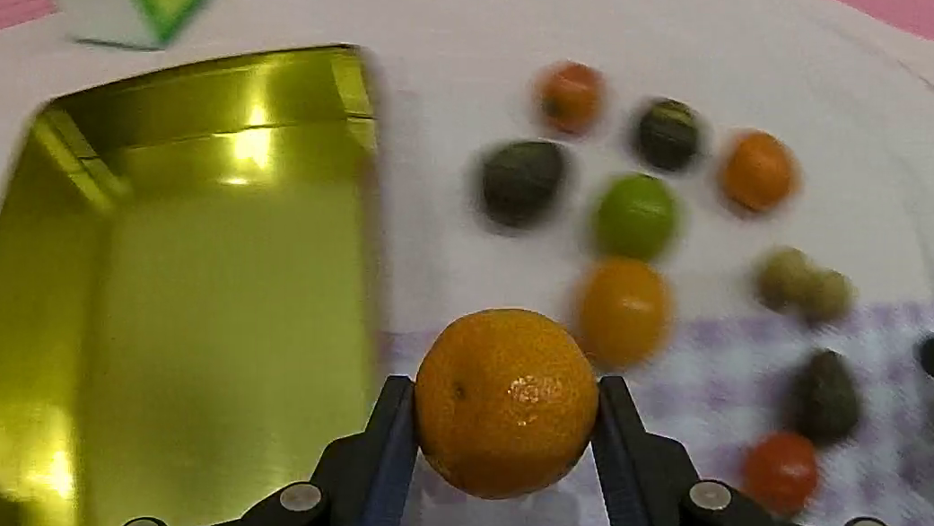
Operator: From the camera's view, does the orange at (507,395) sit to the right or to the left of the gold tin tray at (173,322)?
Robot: right
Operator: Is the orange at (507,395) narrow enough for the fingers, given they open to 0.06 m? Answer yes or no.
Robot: yes
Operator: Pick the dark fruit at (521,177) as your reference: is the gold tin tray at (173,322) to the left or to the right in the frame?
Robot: left
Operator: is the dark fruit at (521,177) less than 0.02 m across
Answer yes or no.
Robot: no
